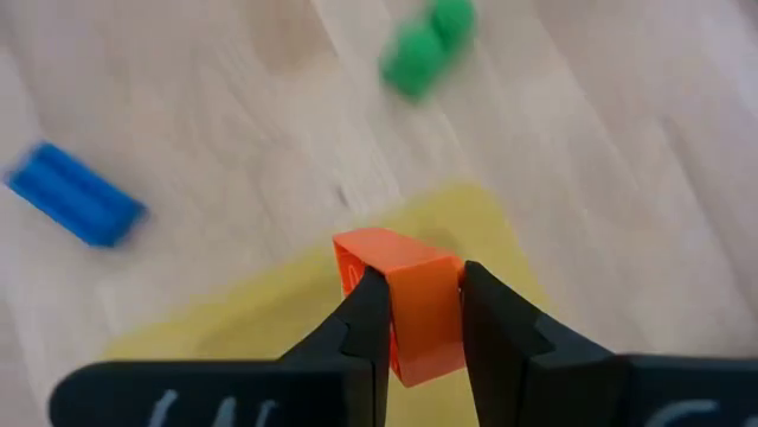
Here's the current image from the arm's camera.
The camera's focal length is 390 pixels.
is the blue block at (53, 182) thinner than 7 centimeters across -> Yes
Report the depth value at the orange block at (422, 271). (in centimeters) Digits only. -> 9.0
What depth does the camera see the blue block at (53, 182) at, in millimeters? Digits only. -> 211
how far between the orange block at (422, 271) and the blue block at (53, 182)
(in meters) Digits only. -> 0.228
